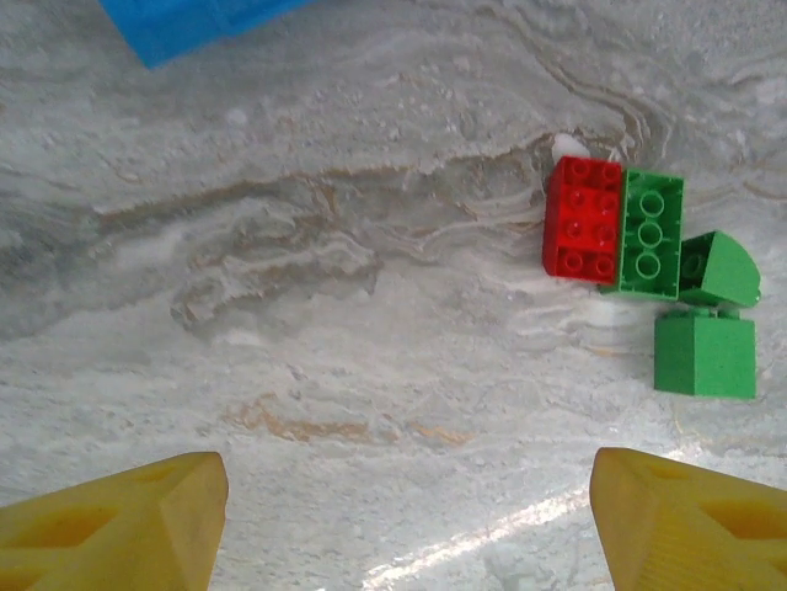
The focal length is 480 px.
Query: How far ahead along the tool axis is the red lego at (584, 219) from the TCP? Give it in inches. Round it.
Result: About 7 inches.
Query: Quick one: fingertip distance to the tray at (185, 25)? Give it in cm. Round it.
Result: Looks like 22 centimetres.
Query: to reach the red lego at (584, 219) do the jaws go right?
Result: yes
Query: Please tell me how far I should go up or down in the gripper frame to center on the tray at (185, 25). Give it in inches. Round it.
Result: Move the gripper 4 inches up.
